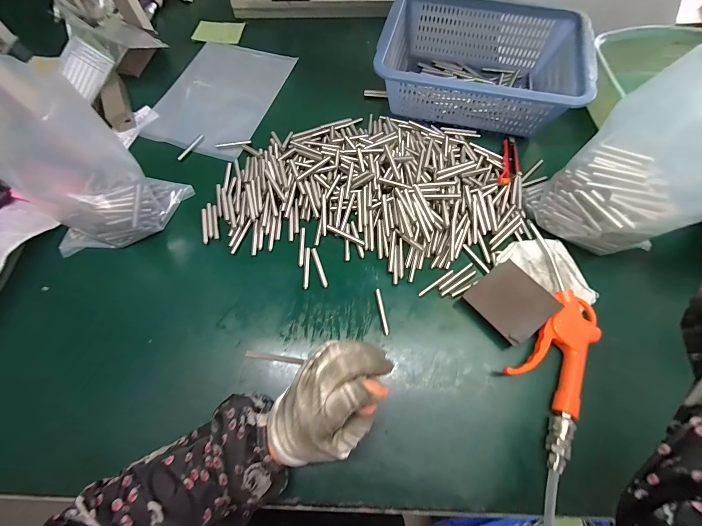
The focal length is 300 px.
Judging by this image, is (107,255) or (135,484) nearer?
(135,484)

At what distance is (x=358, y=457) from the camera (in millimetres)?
317

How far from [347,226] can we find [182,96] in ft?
1.35

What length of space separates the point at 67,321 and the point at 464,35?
81.6 centimetres

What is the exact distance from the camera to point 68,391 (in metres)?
0.41

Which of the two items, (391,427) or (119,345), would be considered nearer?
(391,427)

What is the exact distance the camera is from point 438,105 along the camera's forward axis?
19.18 inches

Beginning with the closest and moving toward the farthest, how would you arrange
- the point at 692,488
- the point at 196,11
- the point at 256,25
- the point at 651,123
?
the point at 692,488
the point at 651,123
the point at 256,25
the point at 196,11

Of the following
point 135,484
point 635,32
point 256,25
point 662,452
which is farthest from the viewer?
point 256,25

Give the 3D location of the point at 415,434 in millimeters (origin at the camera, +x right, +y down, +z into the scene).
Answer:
(70, 186, 322)

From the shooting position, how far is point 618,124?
32.7cm

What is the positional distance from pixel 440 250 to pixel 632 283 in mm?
353

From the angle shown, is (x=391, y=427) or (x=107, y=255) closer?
(x=391, y=427)

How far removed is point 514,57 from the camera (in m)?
0.56

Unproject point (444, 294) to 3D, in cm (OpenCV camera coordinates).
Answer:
(12.0, 4.0, 38.0)

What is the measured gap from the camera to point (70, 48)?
0.48m

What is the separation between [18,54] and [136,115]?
1.401ft

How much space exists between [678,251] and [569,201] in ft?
0.75

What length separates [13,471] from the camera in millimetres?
369

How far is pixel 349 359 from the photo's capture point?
243mm

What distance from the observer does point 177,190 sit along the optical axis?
0.46 meters

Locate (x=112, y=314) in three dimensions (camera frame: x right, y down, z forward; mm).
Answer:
(-361, 78, 449)

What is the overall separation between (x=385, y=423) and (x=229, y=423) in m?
0.16
